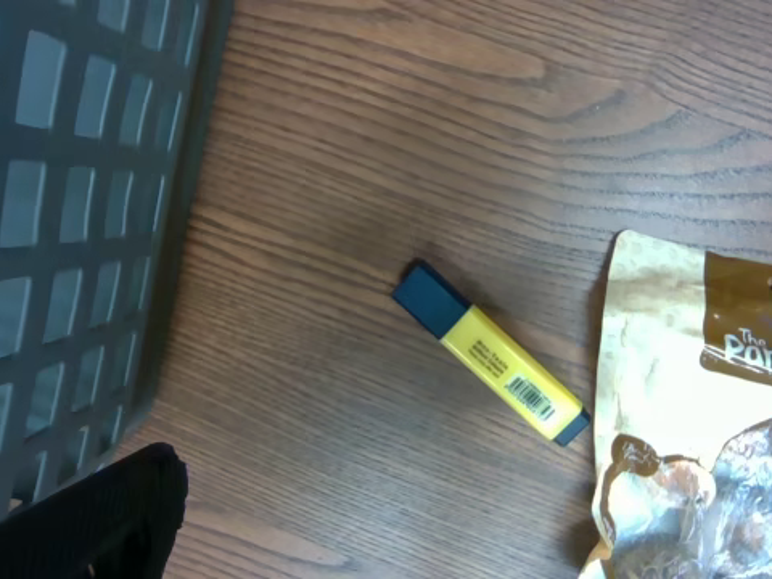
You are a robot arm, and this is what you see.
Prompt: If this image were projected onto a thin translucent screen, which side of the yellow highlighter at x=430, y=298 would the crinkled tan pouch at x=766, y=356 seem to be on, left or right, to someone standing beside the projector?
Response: right

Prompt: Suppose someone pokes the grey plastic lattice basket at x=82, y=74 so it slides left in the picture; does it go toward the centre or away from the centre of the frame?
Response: away from the centre

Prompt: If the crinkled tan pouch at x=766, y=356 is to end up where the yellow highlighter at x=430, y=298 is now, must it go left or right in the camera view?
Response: left

